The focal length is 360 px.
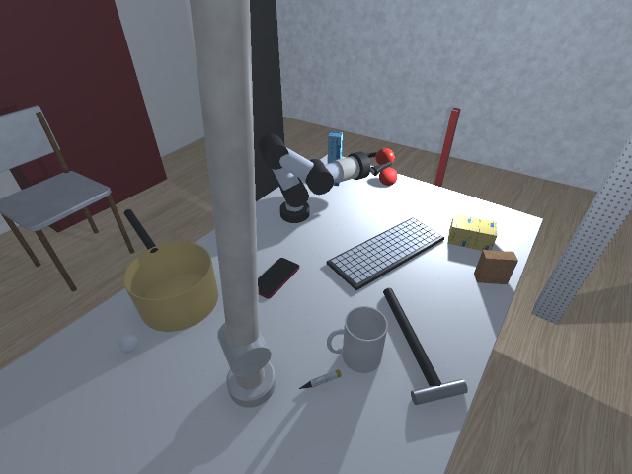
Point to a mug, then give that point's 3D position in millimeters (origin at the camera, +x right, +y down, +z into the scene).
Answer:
[357,349], at (84, 224, 730)

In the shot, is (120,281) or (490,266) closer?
(490,266)

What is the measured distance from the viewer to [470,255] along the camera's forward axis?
1.071 metres

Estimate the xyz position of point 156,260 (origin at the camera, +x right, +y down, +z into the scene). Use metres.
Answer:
(-0.414, 0.060, 0.947)

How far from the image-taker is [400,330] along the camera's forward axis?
2.837 feet

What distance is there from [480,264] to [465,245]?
138 millimetres

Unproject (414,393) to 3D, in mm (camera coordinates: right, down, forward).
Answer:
(193, 308, 717)

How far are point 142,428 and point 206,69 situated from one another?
660mm

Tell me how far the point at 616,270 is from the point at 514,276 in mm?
1708

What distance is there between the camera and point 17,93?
2.013 meters

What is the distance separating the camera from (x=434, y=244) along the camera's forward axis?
110.2 centimetres

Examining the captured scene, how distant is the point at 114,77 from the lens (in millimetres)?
2392

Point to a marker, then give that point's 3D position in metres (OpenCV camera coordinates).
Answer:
[322,379], at (0.013, 0.294, 0.752)

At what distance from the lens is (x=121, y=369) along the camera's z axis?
787 mm

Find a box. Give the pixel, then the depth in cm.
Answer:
(472, 232), 106.0 cm

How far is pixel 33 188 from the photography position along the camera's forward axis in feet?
6.679

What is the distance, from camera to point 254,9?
1.762m

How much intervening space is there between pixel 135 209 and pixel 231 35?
8.647ft

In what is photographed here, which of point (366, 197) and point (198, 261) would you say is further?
point (366, 197)

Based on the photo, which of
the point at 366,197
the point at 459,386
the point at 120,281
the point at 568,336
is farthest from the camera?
the point at 120,281
